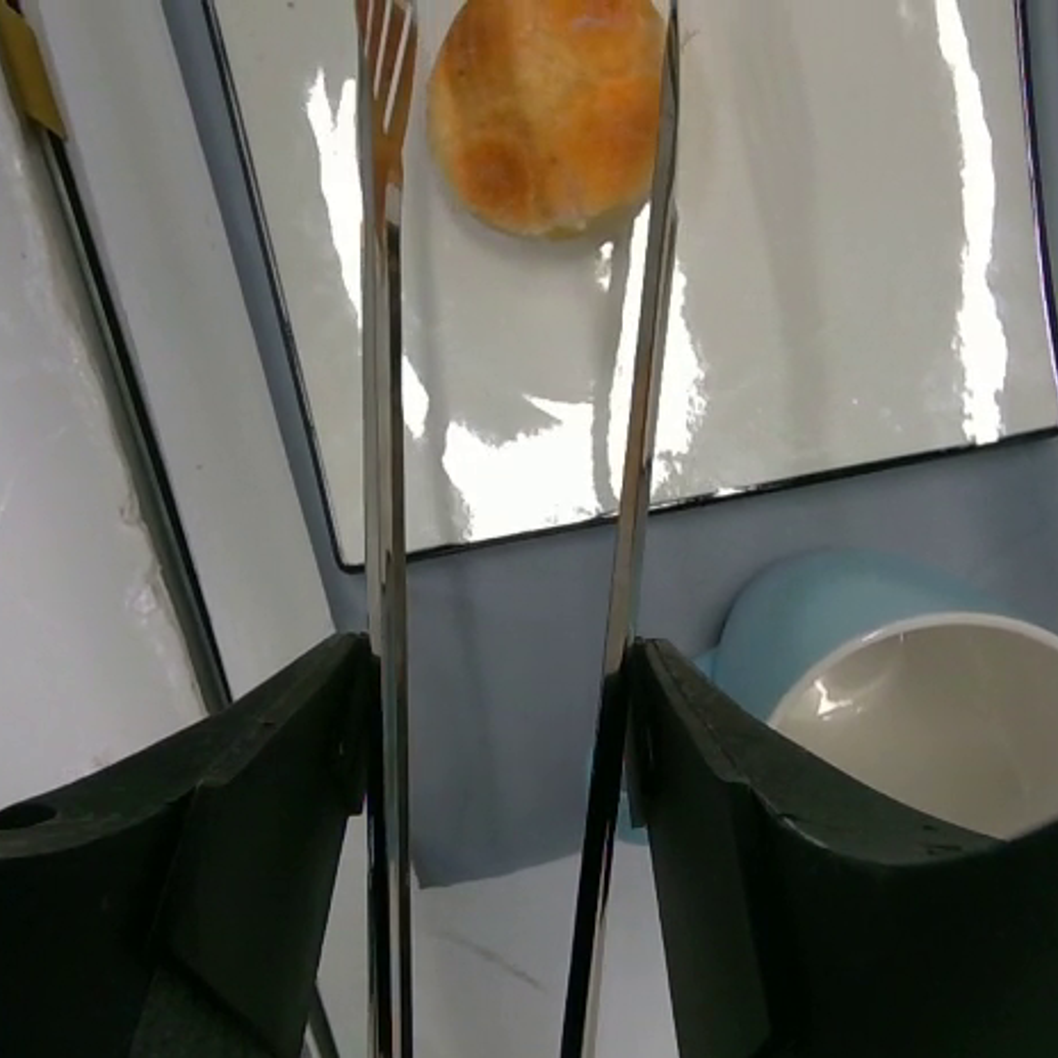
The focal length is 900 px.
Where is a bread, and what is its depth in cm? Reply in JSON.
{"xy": [546, 85], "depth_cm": 21.6}
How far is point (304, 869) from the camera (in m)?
0.113
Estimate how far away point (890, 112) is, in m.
0.241
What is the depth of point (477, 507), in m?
0.271
